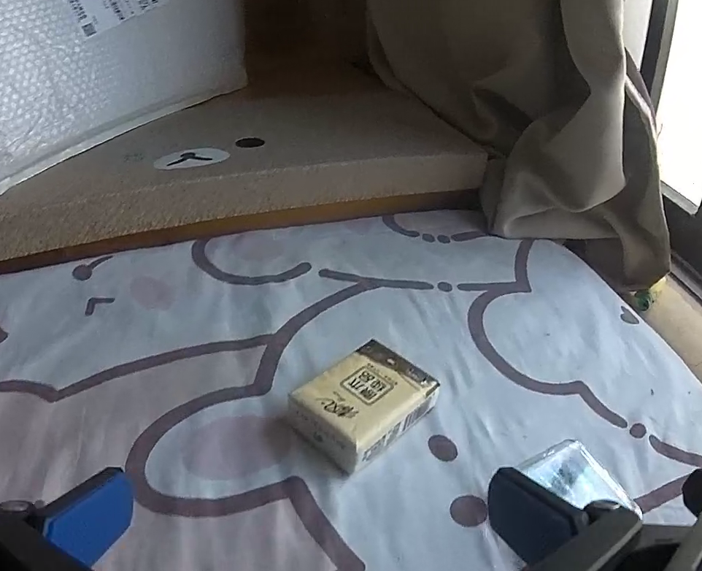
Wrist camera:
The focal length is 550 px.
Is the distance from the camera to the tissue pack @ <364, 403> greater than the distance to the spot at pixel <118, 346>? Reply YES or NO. NO
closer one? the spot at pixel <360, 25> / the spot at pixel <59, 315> The spot at pixel <59, 315> is in front.
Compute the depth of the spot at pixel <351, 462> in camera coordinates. Somewhere near 27.4 centimetres.
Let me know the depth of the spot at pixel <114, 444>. 28.1 centimetres from the camera.
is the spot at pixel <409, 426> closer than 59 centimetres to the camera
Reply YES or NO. YES
